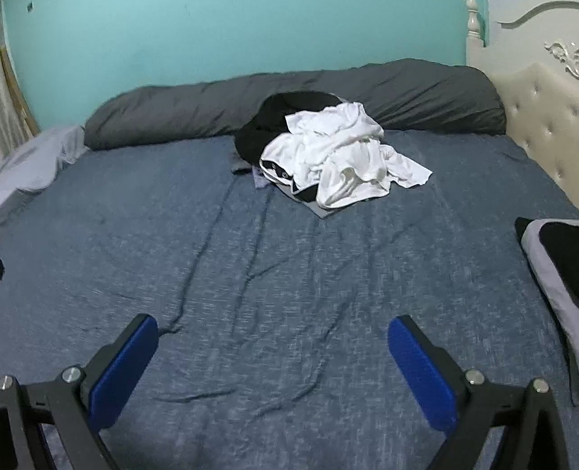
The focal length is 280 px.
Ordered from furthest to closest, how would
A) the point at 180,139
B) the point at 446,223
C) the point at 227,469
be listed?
the point at 180,139 > the point at 446,223 > the point at 227,469

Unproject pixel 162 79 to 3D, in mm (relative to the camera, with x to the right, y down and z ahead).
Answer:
(-623, -788, 1121)

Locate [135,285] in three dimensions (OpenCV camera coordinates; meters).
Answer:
(-0.294, 0.098, 0.466)

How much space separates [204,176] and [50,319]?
0.56m

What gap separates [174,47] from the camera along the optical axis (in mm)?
1010

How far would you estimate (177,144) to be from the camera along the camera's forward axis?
0.96 meters

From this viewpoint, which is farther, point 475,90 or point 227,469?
point 475,90

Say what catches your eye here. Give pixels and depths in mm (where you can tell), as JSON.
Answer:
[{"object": "long grey bolster", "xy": [207, 110], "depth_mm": 917}, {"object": "cream headboard", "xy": [566, 119]}]

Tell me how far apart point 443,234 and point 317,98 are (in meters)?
0.57

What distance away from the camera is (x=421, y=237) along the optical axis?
492mm

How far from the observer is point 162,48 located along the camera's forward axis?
1.01 m

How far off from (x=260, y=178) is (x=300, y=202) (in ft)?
0.48

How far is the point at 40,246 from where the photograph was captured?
0.59 metres

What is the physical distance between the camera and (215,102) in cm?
92.0

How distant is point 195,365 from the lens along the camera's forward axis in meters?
0.34

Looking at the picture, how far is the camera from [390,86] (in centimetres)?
79.9

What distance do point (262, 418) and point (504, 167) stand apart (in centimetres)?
84.0

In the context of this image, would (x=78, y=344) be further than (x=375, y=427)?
Yes
